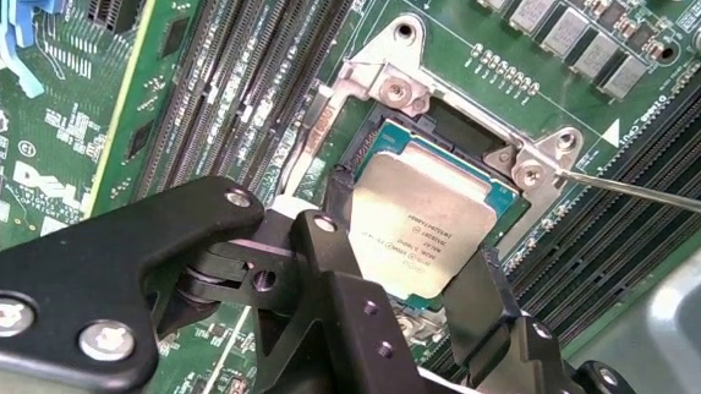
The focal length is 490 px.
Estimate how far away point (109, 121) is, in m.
0.142
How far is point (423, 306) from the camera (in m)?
0.170
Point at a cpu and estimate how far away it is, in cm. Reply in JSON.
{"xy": [422, 219], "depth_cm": 14.7}
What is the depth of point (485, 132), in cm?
13.9
